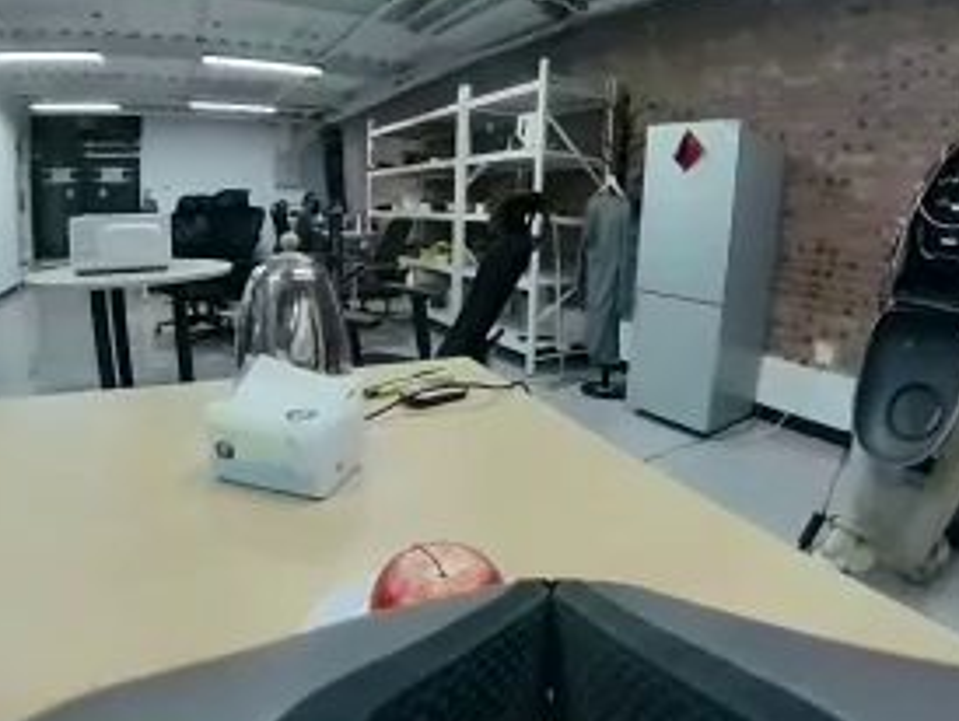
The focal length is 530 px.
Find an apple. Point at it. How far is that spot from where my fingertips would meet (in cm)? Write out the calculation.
Where the fingertips would meet: pixel (576, 576), depth ≈ 11.0 cm
Apple: pixel (432, 575), depth ≈ 26.7 cm
Ahead = object depth − fingertip depth = 26.7 − 11.0 = 15.7 cm
Right of the fingertips ≈ -6.6 cm
Down from the fingertips ≈ 7.7 cm
Total distance = √(ahead² + right² + down²) = √(15.7² + (-6.6)² + 7.7²) = 18.7 cm
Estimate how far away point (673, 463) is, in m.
2.301
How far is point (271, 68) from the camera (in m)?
4.547
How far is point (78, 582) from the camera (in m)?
0.305
